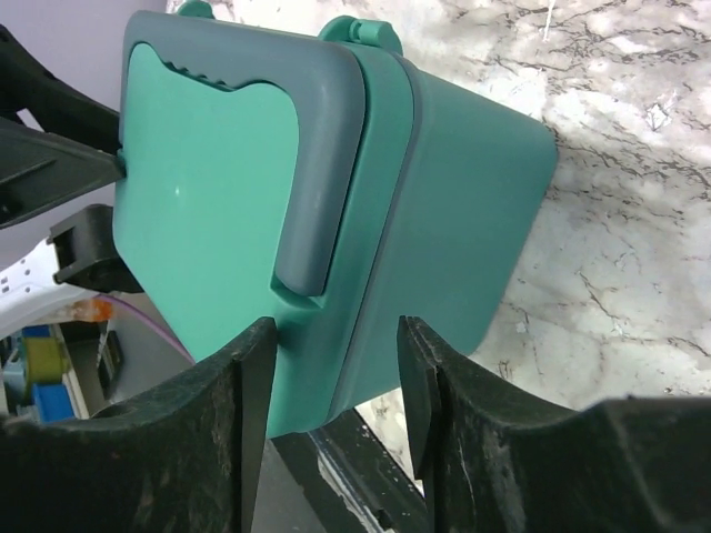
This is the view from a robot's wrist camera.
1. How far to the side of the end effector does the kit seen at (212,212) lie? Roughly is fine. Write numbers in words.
five centimetres to the left
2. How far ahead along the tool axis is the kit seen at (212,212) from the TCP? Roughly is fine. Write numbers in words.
five centimetres
